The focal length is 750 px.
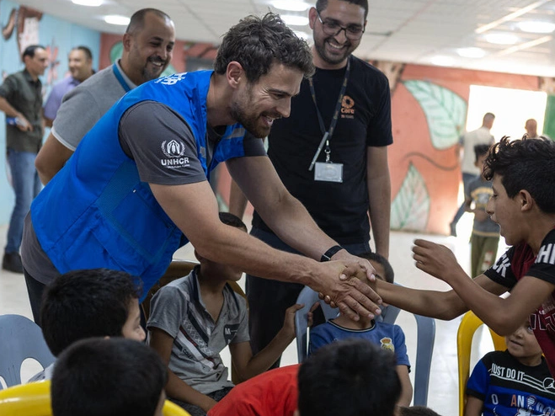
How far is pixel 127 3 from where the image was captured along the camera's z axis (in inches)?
330

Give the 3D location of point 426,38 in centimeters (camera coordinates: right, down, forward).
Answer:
(180, -205, 907)

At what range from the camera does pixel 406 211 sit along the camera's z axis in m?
12.5

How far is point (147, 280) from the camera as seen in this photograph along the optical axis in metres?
2.14

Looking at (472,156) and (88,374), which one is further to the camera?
(472,156)

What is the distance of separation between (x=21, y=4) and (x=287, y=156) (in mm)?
6814

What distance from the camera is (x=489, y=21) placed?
7447mm

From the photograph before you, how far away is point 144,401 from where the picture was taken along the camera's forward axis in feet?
4.11

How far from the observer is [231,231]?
2.01 metres

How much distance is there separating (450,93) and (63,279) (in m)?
11.4

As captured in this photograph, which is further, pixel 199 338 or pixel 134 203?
pixel 199 338

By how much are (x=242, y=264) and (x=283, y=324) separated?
81 centimetres

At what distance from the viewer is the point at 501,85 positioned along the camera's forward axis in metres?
12.5

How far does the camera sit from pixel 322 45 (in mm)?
2893

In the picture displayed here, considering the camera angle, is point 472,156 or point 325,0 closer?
point 325,0

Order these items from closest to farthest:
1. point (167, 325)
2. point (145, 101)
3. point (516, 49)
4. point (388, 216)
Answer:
point (145, 101)
point (167, 325)
point (388, 216)
point (516, 49)

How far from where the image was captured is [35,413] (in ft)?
4.78

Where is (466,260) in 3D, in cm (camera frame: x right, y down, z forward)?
(233, 65, 928)

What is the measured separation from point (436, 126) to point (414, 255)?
1056 centimetres

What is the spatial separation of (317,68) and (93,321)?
1619 millimetres

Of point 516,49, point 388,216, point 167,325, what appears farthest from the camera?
point 516,49

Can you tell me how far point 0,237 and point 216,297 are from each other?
5.92m

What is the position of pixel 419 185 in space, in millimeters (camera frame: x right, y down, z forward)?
(2361, -370, 12458)
